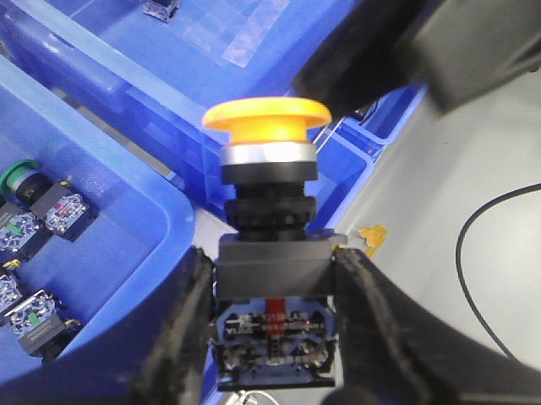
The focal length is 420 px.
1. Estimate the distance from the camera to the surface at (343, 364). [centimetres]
approximately 11 cm
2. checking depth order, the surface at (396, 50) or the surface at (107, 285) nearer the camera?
the surface at (396, 50)
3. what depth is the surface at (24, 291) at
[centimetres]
approximately 34 cm
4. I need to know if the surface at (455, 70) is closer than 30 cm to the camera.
yes
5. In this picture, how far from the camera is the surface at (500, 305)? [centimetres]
approximately 110 cm
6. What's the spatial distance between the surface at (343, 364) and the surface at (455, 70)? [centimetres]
approximately 12 cm
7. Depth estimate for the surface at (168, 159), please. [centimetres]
approximately 36 cm
